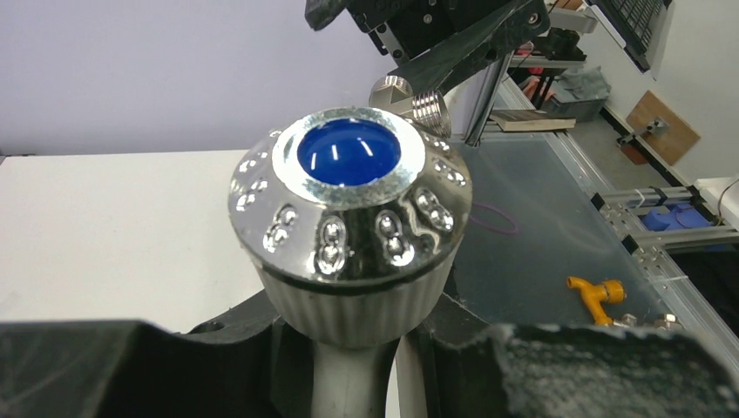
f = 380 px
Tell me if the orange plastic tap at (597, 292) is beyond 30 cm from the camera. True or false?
true
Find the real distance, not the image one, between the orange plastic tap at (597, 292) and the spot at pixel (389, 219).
As the crow flies, the orange plastic tap at (597, 292) to the spot at pixel (389, 219) is 71.1 cm.
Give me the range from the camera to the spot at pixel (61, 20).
The distance from the camera to the spot at pixel (61, 20) comes out to 63.2 cm.
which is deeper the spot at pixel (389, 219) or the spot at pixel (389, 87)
From the camera's viewpoint, the farther of the spot at pixel (389, 219) and the spot at pixel (389, 87) is the spot at pixel (389, 87).
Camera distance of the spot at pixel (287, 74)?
The scene depth at the spot at pixel (287, 74) is 77.3 cm.
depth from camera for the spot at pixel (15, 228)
The camera is separated from the spot at pixel (15, 228) by 63.3 cm.
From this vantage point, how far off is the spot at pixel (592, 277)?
Along the camera's viewing axis, the spot at pixel (592, 277) is 69.6 cm out.
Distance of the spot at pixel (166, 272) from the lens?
From the lens, the spot at pixel (166, 272) is about 61.1 cm away.
